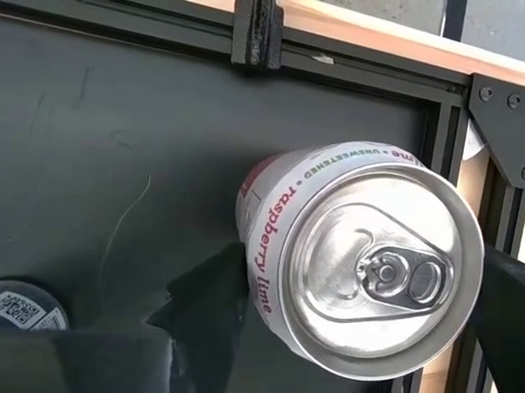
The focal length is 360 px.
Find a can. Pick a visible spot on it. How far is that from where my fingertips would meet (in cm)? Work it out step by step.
Where the fingertips would meet: pixel (347, 259), depth ~ 10.9 cm
Can: pixel (360, 233), depth ~ 8.6 cm
Forward = object depth - fingertip depth = 8.6 - 10.9 = -2.3 cm
Right of the fingertips ~ 0.1 cm
Down from the fingertips ~ -1.0 cm
Straight-line distance = sqrt(forward**2 + right**2 + down**2) = sqrt((-2.3)**2 + 0.1**2 + (-1.0)**2) = 2.5 cm
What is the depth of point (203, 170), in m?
0.184
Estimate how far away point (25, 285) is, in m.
0.169
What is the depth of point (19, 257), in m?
0.168
